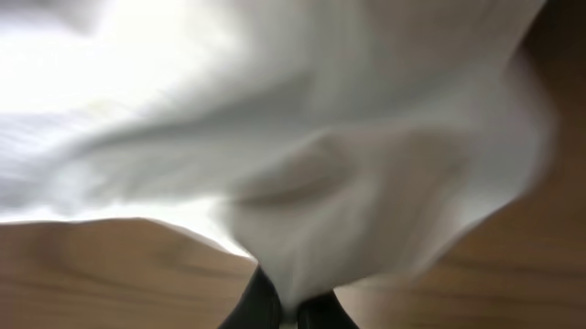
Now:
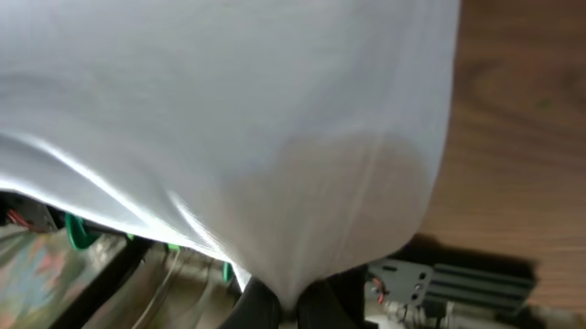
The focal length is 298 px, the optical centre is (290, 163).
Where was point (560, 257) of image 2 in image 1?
out of view
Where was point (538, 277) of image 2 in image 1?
out of view
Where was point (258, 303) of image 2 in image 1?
on the gripper
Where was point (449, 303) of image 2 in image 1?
out of view
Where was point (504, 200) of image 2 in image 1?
out of view
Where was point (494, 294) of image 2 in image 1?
out of view
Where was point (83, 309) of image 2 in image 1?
out of view
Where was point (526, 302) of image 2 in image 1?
out of view
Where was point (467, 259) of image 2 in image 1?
out of view
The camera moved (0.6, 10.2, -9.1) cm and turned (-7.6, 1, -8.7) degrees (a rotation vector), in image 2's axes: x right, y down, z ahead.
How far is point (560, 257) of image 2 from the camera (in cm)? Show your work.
In image 1: out of view, so can't triangulate
Depth ~ 30.2 cm
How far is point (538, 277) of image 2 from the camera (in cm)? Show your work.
In image 1: out of view, so can't triangulate
Depth ~ 32.0 cm
